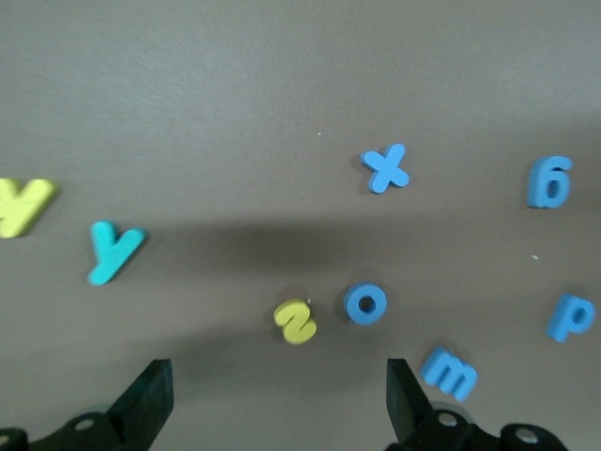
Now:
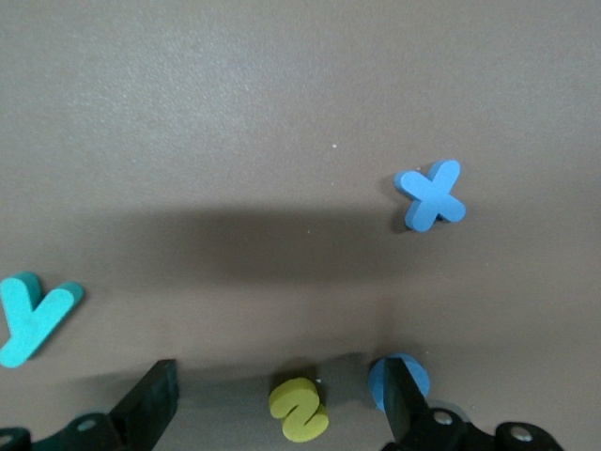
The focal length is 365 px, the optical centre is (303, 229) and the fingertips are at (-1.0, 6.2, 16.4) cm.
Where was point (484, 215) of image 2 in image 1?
[422, 183]
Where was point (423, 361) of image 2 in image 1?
[382, 286]
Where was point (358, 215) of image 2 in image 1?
[336, 182]
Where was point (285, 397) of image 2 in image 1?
[285, 310]
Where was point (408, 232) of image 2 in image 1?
[371, 194]
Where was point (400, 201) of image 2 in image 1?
[365, 172]
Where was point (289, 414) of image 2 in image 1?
[289, 322]
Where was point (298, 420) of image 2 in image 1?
[294, 327]
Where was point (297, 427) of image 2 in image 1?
[294, 332]
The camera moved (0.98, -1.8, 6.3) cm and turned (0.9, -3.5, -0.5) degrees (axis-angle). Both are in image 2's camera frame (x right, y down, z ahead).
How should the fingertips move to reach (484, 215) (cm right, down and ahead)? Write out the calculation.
Same point in image 1: (422, 183)
Lens distortion: small
Without the rotation = (422, 183) rotated by (-0.9, 3.5, 0.5) degrees = (447, 189)
Disparity in x = 447 - 484 = -37 px
Pixels from centre = 447 - 303 = 144 px
Depth = (focal length * move right - pixels from centre * move ahead) / disparity = (365 * 0.98 - 144 * 6.3) / (-37) = (357.7 - 907.2) / (-37) = -549.5 / (-37) = 14.9 cm
Right of the camera = (x - centre x) * depth / focal length = (484 - 303) * 14.9 / 365 = 7.4 cm
Down from the camera = (y - centre y) * depth / focal length = (215 - 229) * 14.9 / 365 = -0.6 cm
From the fingertips = (right, down, depth) - fingertips = (7.4, -0.6, 14.9) - (-1.0, 6.2, 16.4) = (8.4, -6.8, -1.5) cm
Between the fingers? no
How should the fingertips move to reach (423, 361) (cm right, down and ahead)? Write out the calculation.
Same point in image 1: (382, 286)
Lens distortion: small
Without the rotation = (382, 286) rotated by (-0.9, 3.5, 0.5) degrees = (405, 294)
Disparity in y = 294 - 361 = -67 px
Pixels from centre = 294 - 229 = 65 px
Depth = (focal length * move down - pixels from centre * move ahead) / disparity = (365 * (-1.8) - 65 * 6.3) / (-67) = (-657 - 409.5) / (-67) = -1066.5 / (-67) = 15.9 cm
Right of the camera = (x - centre x) * depth / focal length = (423 - 303) * 15.9 / 365 = 5.2 cm
Down from the camera = (y - centre y) * depth / focal length = (361 - 229) * 15.9 / 365 = 5.8 cm
From the fingertips = (right, down, depth) - fingertips = (5.2, 5.8, 15.9) - (-1.0, 6.2, 16.4) = (6.2, -0.4, -0.5) cm
Between the fingers? no
